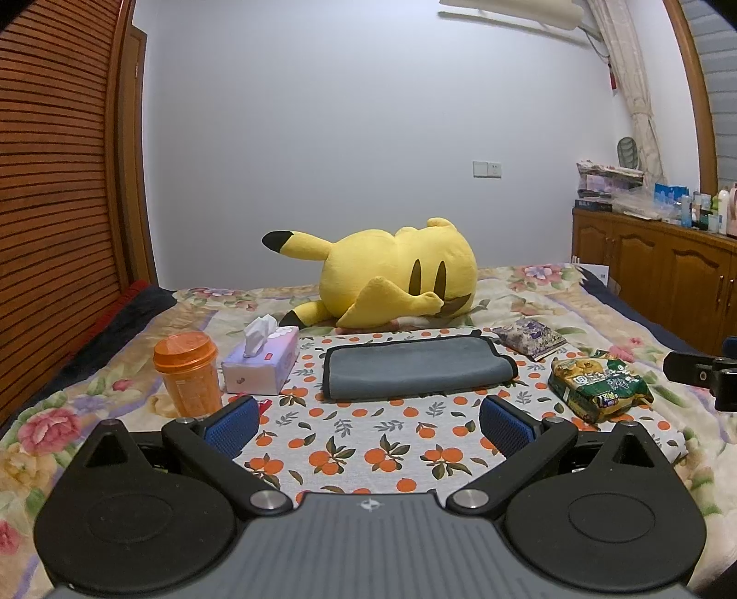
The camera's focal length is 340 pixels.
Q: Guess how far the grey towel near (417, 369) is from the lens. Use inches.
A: 21.0 in.
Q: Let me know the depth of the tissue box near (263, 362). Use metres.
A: 0.488 m.
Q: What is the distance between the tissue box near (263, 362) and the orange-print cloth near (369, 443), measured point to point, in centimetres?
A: 20.1 cm.
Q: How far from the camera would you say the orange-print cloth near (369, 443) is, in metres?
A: 0.394 m.
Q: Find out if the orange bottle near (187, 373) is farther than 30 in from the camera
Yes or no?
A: No.
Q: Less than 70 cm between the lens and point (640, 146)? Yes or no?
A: No.
